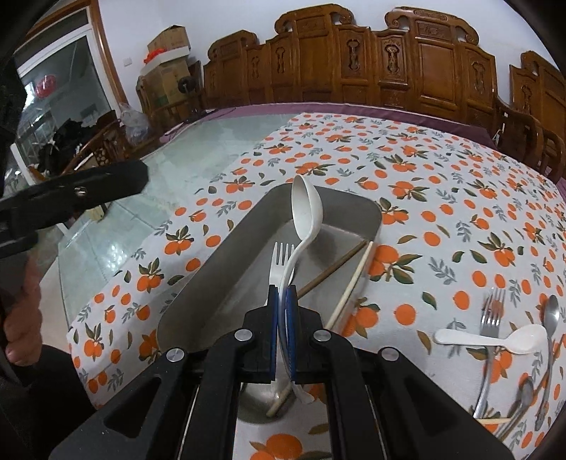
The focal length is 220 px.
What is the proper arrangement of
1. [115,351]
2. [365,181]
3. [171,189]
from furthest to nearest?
[171,189] → [365,181] → [115,351]

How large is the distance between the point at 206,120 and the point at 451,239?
1.541m

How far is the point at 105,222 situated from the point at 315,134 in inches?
22.21

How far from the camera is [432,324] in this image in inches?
5.93

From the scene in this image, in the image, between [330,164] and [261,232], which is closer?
[261,232]

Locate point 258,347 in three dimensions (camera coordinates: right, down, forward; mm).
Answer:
(-9, 41, 74)

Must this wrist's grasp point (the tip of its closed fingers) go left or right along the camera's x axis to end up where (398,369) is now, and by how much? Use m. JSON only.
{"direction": "right", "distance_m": 0.039}

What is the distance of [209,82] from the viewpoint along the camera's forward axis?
1.440 m

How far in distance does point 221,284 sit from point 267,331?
134 mm

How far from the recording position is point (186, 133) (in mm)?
752

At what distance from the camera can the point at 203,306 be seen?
188mm

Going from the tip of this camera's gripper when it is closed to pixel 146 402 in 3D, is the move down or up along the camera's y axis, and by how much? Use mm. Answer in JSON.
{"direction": "down", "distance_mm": 17}

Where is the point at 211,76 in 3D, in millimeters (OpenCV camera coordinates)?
(-599, -1380, 1398)

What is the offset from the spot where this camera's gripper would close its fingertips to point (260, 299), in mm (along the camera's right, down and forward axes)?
(-22, 23, 76)

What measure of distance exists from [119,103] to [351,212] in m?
2.241

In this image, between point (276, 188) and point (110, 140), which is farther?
point (110, 140)

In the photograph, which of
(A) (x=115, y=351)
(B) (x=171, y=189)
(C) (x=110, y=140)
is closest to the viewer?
(A) (x=115, y=351)

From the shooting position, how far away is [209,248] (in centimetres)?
27.1

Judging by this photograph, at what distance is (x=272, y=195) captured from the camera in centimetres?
23.6

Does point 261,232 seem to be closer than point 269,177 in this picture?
Yes

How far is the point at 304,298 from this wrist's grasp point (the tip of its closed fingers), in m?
0.073

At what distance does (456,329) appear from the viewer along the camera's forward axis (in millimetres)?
138

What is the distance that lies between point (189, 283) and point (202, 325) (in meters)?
0.052

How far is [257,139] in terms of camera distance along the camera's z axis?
50.7 centimetres

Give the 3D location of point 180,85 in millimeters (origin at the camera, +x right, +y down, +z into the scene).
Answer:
(-798, -1210, 1270)

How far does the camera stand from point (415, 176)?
0.292 meters

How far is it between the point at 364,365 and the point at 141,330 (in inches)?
9.65
